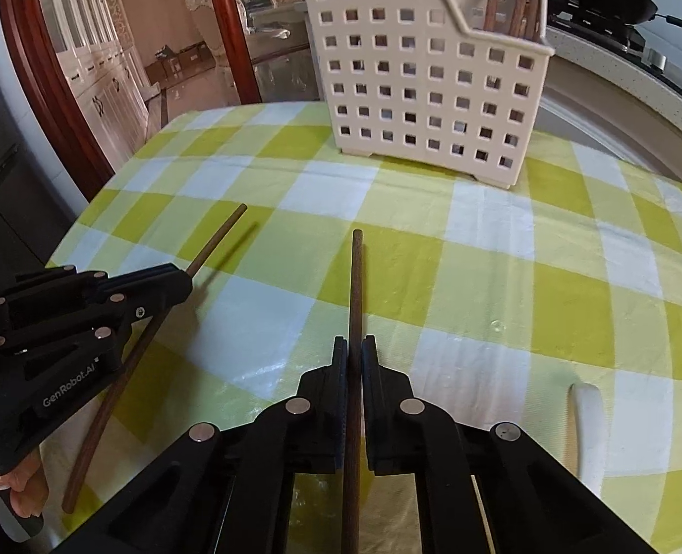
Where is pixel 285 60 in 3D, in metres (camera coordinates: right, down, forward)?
(-0.273, -1.020, 1.166)

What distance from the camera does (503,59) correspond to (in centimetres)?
11.6

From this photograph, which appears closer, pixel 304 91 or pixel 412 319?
pixel 412 319

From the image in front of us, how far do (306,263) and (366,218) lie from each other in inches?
1.87

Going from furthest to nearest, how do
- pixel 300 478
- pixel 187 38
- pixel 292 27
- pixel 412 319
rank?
pixel 187 38
pixel 292 27
pixel 412 319
pixel 300 478

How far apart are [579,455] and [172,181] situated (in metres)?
0.364

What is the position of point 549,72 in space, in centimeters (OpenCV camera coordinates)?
(32.0, -31.8, 31.1)

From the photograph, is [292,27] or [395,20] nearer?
[395,20]

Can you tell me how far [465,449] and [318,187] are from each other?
0.188 meters

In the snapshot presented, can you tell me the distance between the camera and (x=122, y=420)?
0.130 m

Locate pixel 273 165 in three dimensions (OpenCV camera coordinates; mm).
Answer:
(-56, -91, 237)

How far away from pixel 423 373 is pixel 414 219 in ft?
0.312

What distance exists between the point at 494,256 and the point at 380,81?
0.423 ft

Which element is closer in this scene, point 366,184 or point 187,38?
point 366,184

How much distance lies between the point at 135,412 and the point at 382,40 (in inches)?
10.15

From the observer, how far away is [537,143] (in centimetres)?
21.7

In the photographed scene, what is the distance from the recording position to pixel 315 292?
16.2 centimetres

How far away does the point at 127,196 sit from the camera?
0.859 ft

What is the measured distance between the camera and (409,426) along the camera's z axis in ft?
0.243

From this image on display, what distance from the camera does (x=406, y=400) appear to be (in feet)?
0.267

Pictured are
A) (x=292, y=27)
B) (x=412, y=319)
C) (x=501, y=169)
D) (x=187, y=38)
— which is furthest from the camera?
(x=187, y=38)

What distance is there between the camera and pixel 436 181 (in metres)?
0.200

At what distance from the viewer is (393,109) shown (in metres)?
0.179
